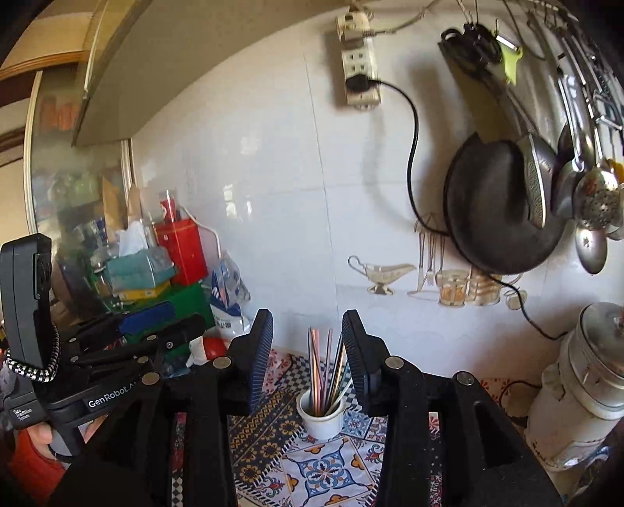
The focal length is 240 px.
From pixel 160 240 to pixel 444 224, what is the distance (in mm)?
742

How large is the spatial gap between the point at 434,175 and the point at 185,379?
16.10 inches

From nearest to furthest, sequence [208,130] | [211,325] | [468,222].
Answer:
[468,222] < [208,130] < [211,325]

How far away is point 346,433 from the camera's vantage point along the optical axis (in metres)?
0.40

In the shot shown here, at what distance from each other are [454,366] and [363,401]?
502 millimetres

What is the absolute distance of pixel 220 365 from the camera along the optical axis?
2.94 inches

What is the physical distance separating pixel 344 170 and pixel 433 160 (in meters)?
0.16

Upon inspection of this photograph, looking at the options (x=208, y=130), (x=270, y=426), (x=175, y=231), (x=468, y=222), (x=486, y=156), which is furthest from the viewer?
(x=175, y=231)

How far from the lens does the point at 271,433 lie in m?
0.42

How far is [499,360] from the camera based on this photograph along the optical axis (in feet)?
1.16

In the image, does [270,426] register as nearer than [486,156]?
No

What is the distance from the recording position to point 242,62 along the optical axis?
0.42m

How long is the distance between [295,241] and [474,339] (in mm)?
435

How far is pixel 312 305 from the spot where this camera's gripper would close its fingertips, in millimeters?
429

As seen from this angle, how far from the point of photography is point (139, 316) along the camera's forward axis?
0.16 metres

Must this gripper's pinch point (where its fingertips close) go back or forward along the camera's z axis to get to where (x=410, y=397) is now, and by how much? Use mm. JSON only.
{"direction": "back", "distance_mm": 71}

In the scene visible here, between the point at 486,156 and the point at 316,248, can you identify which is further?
the point at 316,248

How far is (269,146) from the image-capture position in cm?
46.9

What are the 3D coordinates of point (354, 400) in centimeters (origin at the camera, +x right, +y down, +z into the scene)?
(11.7, 33.4, 48.5)

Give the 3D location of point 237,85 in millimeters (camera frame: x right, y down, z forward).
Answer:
(-161, -409, 450)

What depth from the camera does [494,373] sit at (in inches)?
14.39

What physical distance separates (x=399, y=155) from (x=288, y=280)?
0.36 metres

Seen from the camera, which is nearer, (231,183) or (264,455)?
(264,455)

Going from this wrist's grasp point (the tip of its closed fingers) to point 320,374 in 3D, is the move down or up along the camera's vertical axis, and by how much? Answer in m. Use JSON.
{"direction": "down", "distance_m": 0.197}

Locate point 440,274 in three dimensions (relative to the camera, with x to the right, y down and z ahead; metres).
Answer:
(0.244, 0.030, 0.385)

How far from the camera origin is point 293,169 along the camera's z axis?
18.14 inches

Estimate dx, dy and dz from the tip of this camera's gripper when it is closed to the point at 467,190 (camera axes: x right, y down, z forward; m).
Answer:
(0.221, -0.128, 0.135)
